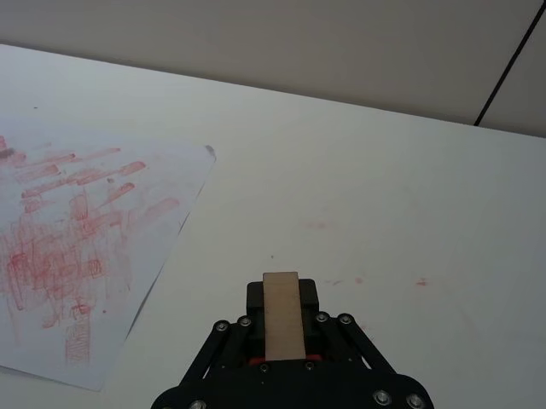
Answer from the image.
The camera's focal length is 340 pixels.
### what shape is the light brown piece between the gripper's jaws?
a rectangle, from this angle

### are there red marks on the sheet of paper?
yes, the paper has lots of red streaks and smudges on it.

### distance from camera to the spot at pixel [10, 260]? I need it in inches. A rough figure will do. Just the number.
9

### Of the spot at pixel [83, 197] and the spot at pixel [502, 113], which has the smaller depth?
spot at pixel [83, 197]

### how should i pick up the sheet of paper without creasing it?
lift it gently by an edge

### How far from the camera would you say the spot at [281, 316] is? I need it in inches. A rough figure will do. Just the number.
6

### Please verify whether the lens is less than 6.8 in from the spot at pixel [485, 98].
nope

